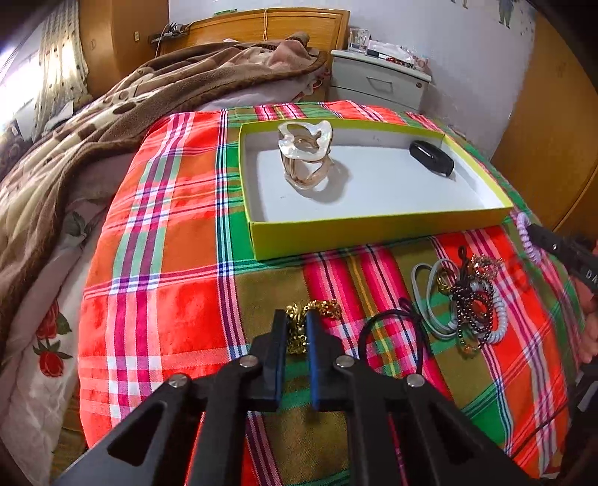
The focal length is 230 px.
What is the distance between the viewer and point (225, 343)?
0.114m

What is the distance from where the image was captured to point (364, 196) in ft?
0.617

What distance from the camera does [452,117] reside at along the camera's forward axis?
2.840 feet

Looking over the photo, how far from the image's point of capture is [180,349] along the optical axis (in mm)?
109

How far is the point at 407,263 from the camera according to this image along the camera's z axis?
0.152m

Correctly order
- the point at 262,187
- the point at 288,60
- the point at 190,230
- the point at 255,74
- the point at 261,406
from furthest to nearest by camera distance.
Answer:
the point at 288,60 > the point at 255,74 > the point at 262,187 > the point at 190,230 > the point at 261,406

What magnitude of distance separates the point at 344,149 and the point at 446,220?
0.137 metres

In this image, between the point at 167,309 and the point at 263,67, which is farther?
the point at 263,67

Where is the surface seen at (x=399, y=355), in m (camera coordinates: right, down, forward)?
(0.062, 0.058, 0.118)

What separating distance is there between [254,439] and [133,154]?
0.442 m

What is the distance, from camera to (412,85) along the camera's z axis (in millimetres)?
608

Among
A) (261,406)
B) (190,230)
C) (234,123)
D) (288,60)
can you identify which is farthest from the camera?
(288,60)

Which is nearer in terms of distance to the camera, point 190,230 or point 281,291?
point 281,291

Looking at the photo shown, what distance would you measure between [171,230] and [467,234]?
10.32 inches

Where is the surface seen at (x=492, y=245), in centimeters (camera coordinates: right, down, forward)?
(20.4, -1.3, 17.2)

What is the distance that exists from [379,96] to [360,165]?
2.548 ft

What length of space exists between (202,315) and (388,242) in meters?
0.135

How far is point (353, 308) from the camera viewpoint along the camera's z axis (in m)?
0.134

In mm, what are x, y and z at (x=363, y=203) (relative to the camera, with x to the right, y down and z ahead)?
(56, -45, 183)

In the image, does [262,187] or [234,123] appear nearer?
[262,187]

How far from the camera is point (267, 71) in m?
0.500

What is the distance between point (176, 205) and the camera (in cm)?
17.3

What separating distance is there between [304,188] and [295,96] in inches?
24.45
